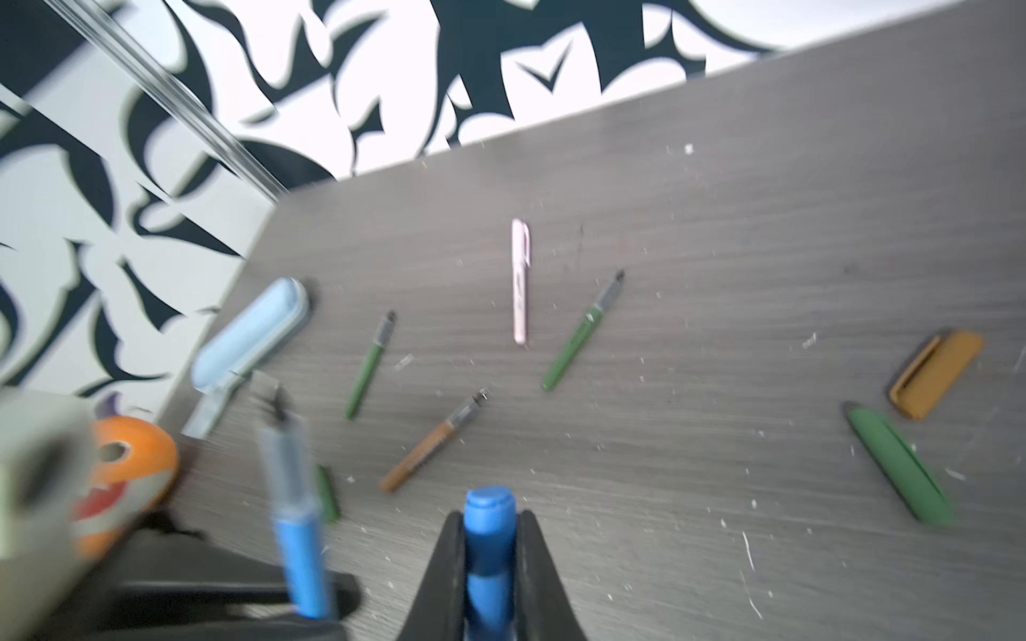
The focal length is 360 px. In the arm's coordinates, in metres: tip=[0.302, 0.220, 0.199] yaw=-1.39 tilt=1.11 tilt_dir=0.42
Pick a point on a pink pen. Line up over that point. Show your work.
Pink pen: at (521, 234)
Spot straight below the gripper: (619, 562)
Gap right in the image ≈ -0.048 m
Gap up in the image ≈ 0.282 m
Image right, in the arm's axes = (cos(yaw), sin(yaw)) = (cos(-1.39), sin(-1.39)) = (0.180, -0.984)
Image up, in the arm's axes = (-sin(yaw), cos(yaw)) = (0.984, 0.180)
Move = gap right × image right + gap up × image up = -0.048 × (0.180, -0.984) + 0.282 × (0.984, 0.180) = (0.269, 0.098) m
Goal = tip + move = (0.302, 0.220) + (0.269, 0.098) = (0.571, 0.318) m
Length of the move = √(0.269² + 0.098²) = 0.286 m
Already lined up (within 0.02 m)? 0.286 ≥ 0.02, so no
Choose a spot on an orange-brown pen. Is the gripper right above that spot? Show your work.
Orange-brown pen: at (465, 412)
Spot straight below the gripper: (619, 562)
Gap right in the image ≈ -0.114 m
Gap up in the image ≈ 0.108 m
Image right, in the arm's axes = (cos(yaw), sin(yaw)) = (cos(-1.39), sin(-1.39)) = (0.180, -0.984)
Image up, in the arm's axes = (-sin(yaw), cos(yaw)) = (0.984, 0.180)
Move = gap right × image right + gap up × image up = -0.114 × (0.180, -0.984) + 0.108 × (0.984, 0.180) = (0.086, 0.132) m
Goal = tip + move = (0.302, 0.220) + (0.086, 0.132) = (0.388, 0.352) m
Length of the move = √(0.086² + 0.132²) = 0.158 m
Lined up (within 0.02 m)? 0.158 ≥ 0.02, so no
